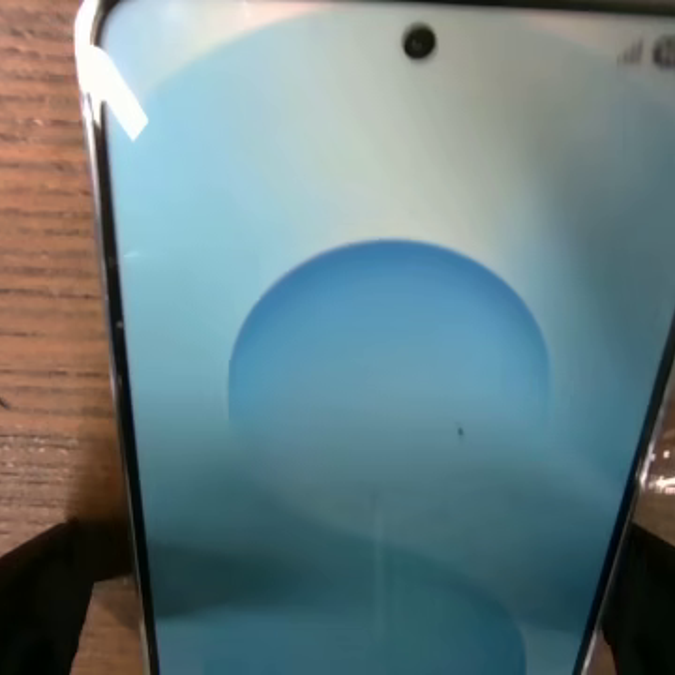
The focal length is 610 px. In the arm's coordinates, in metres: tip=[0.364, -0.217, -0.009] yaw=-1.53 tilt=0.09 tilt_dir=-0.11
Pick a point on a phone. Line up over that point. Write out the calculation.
Phone: at (413, 180)
Spot straight below the gripper: (344, 554)
Offset right in the picture ≈ 0.007 m
Offset up in the picture ≈ 0.058 m
Picture right, in the arm's axes = (cos(yaw), sin(yaw)) = (cos(-1.53), sin(-1.53)) = (0.041, -0.999)
Picture up, in the arm's axes = (-sin(yaw), cos(yaw)) = (0.999, 0.041)
Move = offset right × picture right + offset up × picture up = 0.007 × (0.041, -0.999) + 0.058 × (0.999, 0.041) = (0.058, -0.005) m
New position = tip + move = (0.364, -0.217) + (0.058, -0.005) = (0.422, -0.222) m
Distance to move = √(0.058² + (-0.005)²) = 0.058 m
Lined up to begin with (within 0.02 m)? 0.058 ≥ 0.02, so no
